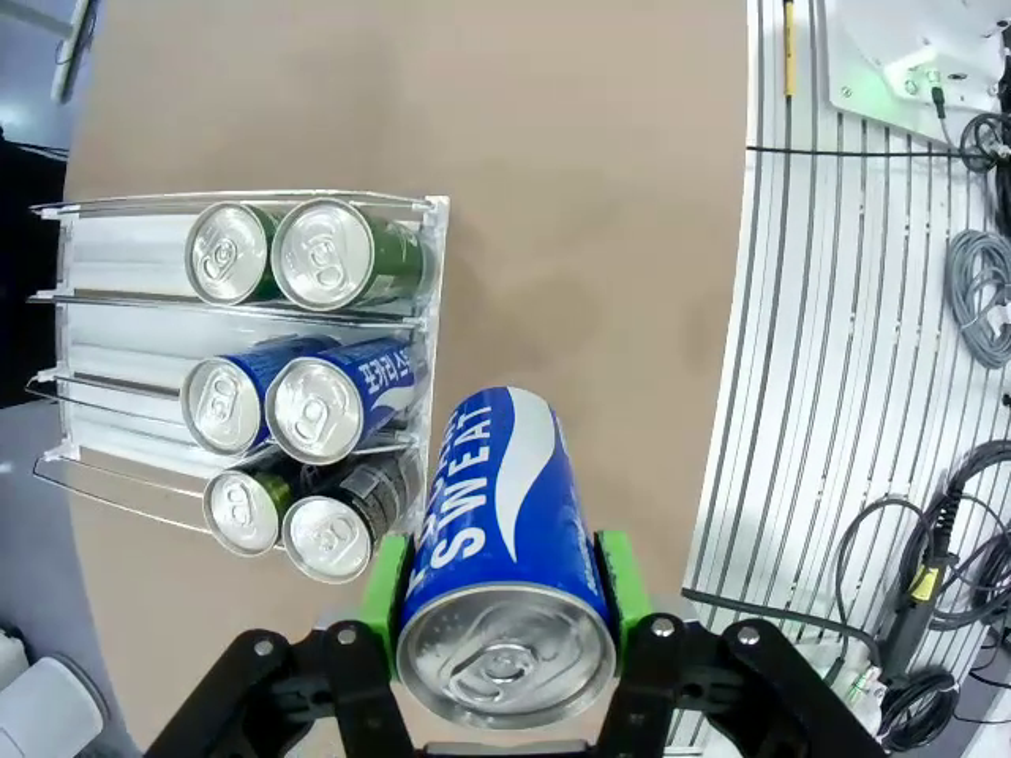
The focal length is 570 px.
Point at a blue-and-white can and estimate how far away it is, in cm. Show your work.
Location: (338, 395)
Edge pixels: (315, 355), (374, 432)
Size in pixels = √((374 - 315)² + (432 - 355)²) = 97 px
Physical size ≈ 4.8 cm
Distance from the camera = focal length · physical size / size in pixels = 570 · 4.8 / 97 = 28.2 cm
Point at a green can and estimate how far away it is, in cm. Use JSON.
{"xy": [338, 256], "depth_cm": 24.9}
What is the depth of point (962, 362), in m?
0.485
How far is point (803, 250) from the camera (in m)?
0.487
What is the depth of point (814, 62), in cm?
45.5
